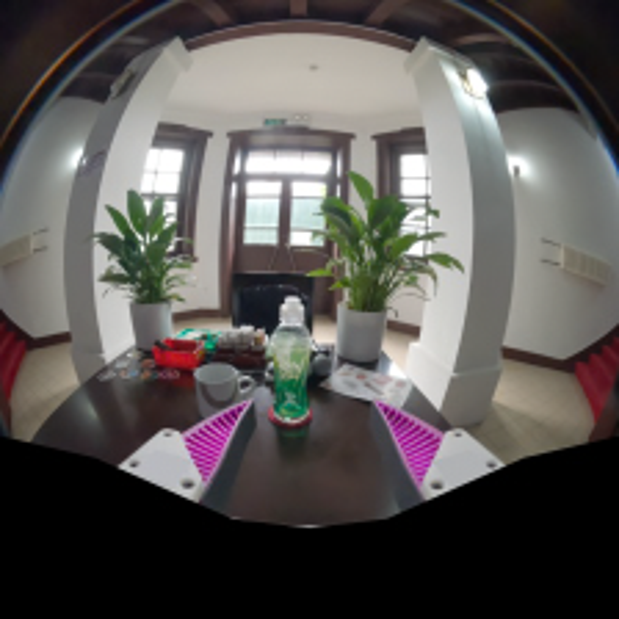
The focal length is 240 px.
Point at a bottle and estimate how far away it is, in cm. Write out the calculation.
Location: (291, 344)
Endpoints: (274, 359), (308, 359)
Span in the image = 308 - 274 = 34 px
Actual span ≈ 5.5 cm
Distance = focal length × actual span / span in the image = 240 × 5.5 / 34 = 38.8 cm
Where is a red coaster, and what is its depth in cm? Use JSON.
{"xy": [305, 421], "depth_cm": 42.1}
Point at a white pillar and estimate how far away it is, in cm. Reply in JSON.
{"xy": [454, 363], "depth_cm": 113.9}
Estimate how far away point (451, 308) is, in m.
1.196
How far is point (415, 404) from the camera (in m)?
0.479
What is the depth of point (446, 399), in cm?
115.9
